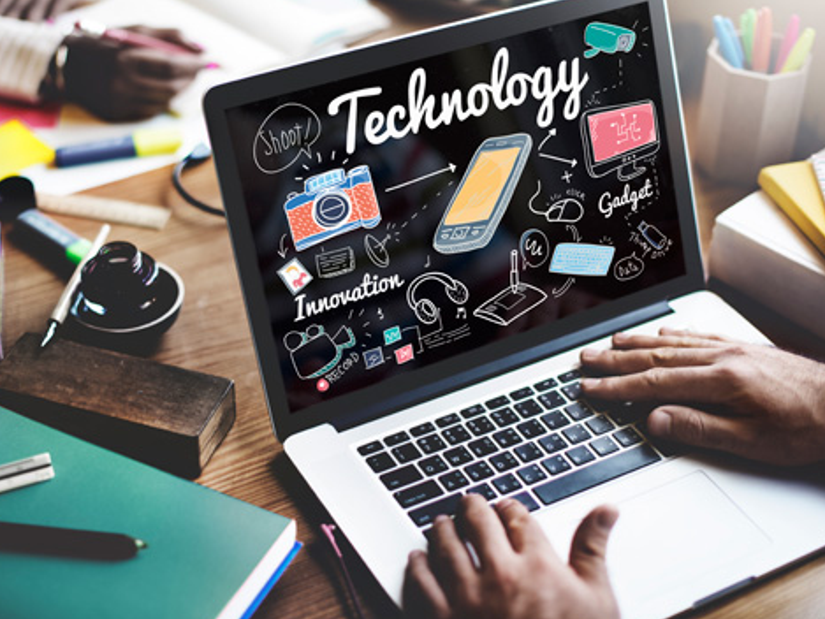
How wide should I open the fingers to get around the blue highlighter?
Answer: 2.0 centimeters.
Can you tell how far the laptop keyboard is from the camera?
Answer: 83.1 centimeters.
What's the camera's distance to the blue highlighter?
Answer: 118.6 centimeters.
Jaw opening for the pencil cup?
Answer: 9.5 centimeters.
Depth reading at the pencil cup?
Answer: 107.6 centimeters.
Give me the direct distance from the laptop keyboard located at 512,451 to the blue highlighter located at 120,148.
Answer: 55.3 centimeters.
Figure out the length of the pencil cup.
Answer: 14.0 centimeters.
